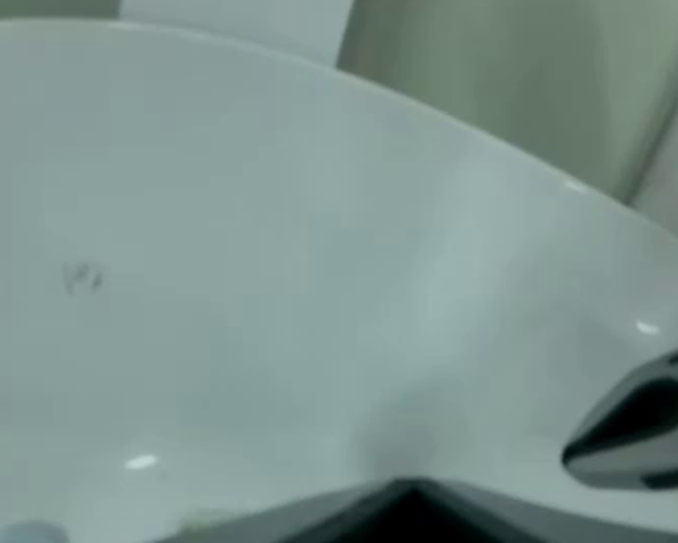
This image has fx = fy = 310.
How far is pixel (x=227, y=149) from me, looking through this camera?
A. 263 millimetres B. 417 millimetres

A.

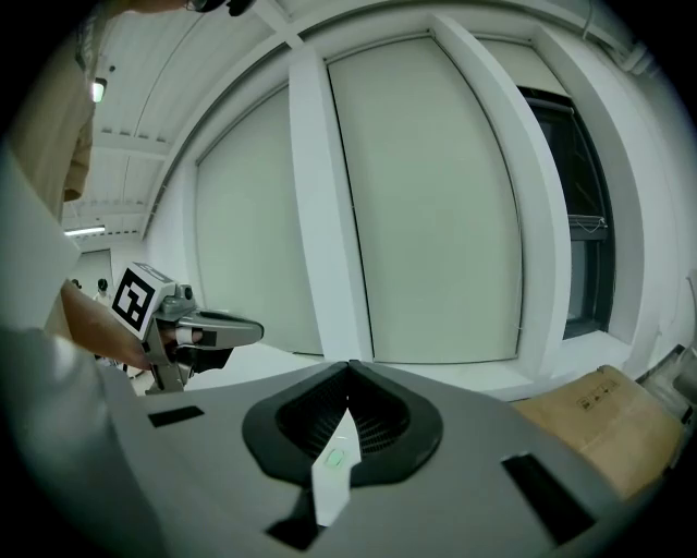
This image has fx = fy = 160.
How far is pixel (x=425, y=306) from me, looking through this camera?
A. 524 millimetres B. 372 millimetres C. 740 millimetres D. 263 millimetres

C.

